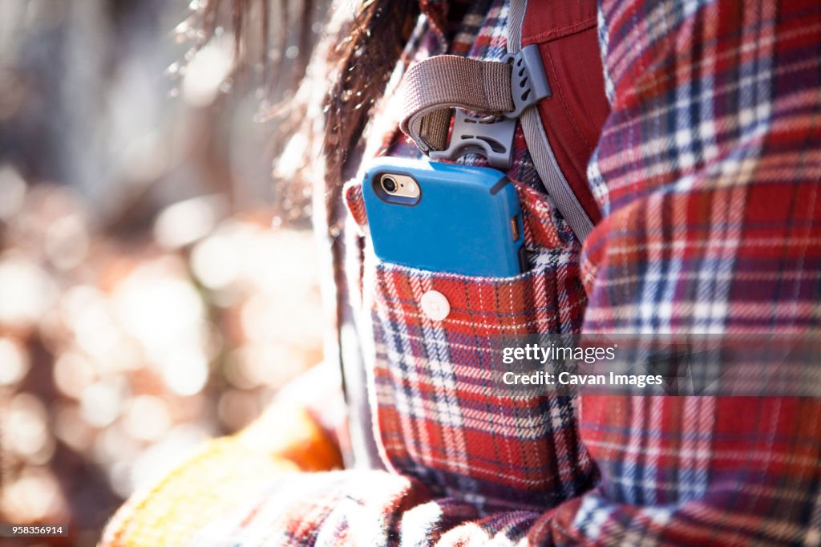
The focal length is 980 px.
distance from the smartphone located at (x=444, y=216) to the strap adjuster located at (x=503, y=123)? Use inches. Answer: 1.9 in
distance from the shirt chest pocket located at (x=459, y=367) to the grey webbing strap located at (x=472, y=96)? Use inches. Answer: 4.8 in
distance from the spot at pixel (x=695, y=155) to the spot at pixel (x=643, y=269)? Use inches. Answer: 1.7 in
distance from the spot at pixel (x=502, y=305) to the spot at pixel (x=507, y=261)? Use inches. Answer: 0.8 in
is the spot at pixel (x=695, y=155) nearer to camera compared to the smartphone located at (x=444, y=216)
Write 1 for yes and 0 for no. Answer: 1
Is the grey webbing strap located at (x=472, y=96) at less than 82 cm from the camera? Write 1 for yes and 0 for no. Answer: 1
